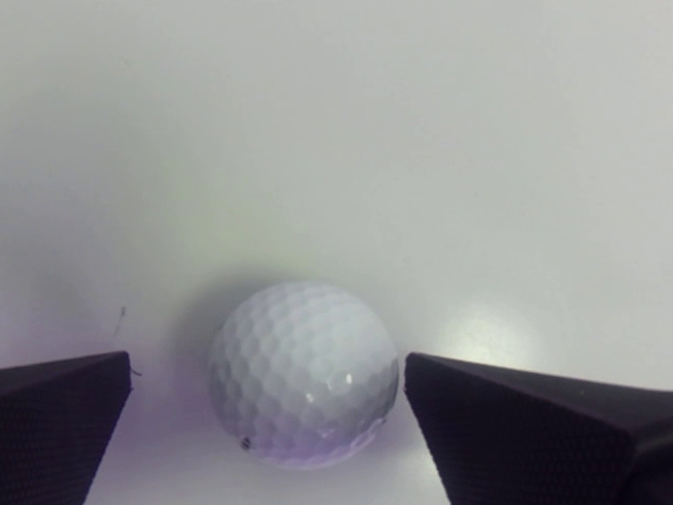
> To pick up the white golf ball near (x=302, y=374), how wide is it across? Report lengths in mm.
About 43mm.
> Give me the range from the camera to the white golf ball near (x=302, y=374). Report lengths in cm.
About 9.2cm.
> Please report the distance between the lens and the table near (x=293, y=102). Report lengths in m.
About 0.140m.
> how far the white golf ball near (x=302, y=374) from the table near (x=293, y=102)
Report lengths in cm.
About 8.4cm.
